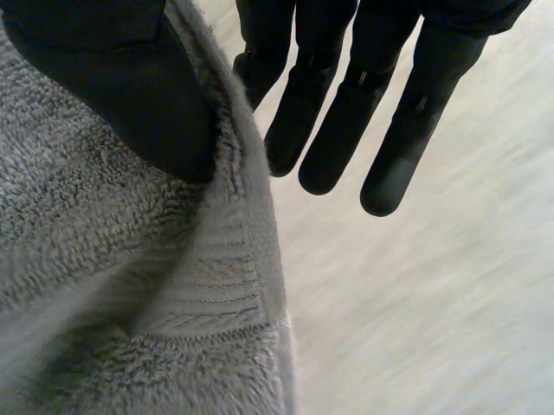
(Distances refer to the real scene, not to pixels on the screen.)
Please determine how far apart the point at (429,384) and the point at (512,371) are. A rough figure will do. about 99 mm
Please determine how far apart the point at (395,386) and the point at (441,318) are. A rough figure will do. about 113 mm
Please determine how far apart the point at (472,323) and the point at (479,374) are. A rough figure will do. about 67 mm
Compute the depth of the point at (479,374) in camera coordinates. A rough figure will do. about 429 mm
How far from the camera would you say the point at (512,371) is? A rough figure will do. about 417 mm
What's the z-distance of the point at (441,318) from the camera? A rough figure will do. about 435 mm
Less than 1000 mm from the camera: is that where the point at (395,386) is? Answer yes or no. yes
